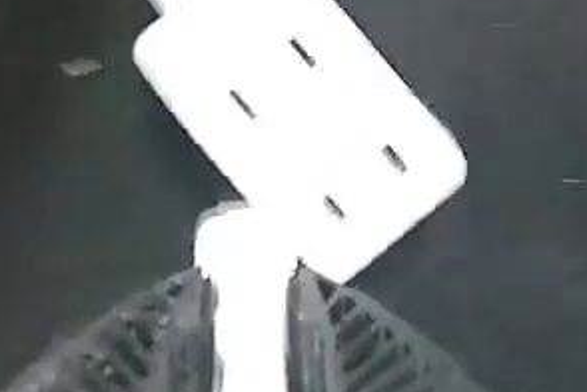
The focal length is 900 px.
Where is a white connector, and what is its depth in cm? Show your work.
Position in the image: (264, 69)
Opposite edges: (212, 158), (360, 31)
Apparent span = √((360 - 212)² + (158 - 31)²) = 195 px
Real span ≈ 3.1 cm
Depth = focal length · real span / apparent span = 900 · 3.1 / 195 = 14.3 cm
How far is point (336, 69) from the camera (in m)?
0.14
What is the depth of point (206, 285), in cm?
11.9
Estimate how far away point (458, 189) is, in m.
0.15
